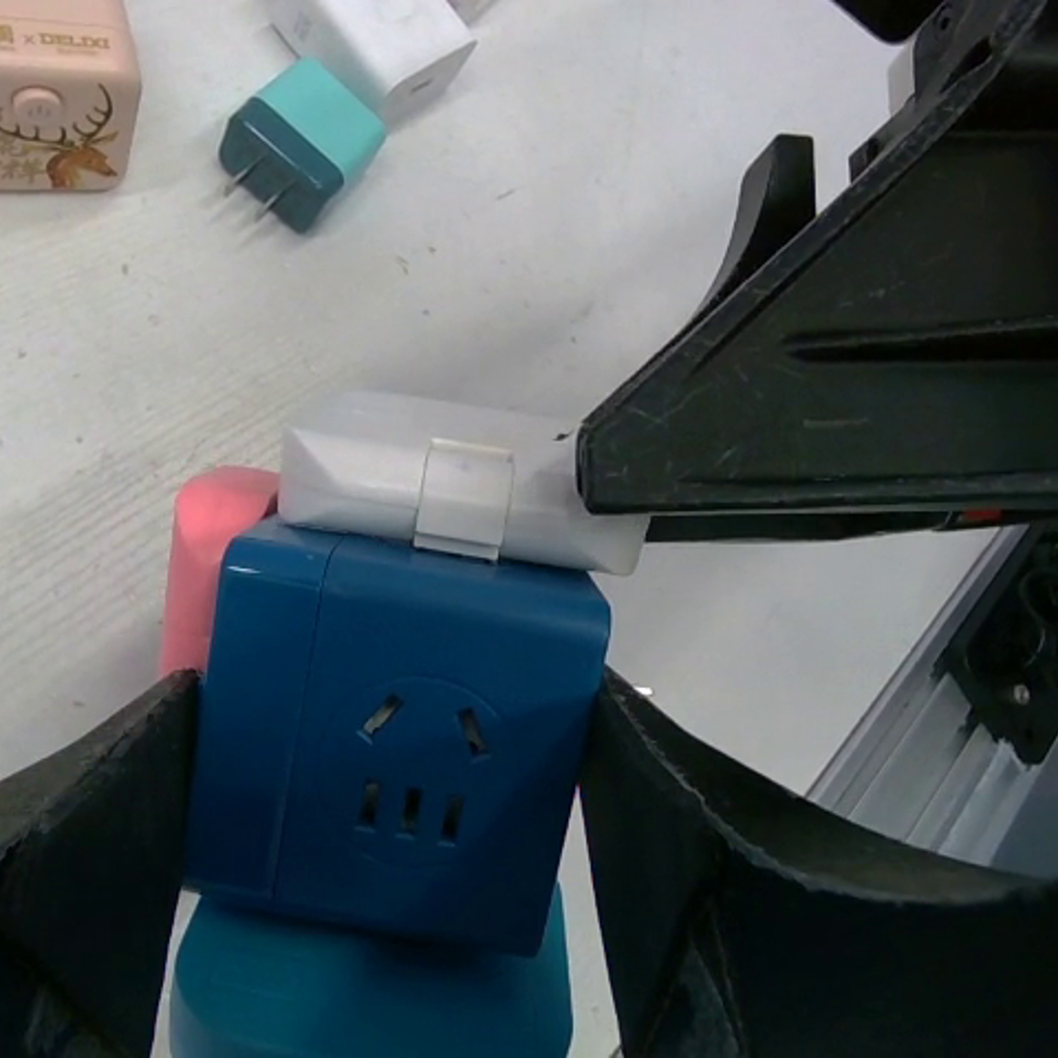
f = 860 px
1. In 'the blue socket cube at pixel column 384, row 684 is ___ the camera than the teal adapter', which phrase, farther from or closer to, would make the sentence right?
closer to
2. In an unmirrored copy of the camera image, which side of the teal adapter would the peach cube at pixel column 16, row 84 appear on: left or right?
left
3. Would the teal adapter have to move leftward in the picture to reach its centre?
no
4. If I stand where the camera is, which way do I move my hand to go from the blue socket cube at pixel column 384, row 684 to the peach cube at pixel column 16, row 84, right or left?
left
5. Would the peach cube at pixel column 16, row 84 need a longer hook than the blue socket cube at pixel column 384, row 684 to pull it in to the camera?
yes
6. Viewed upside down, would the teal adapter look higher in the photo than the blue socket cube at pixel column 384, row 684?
no
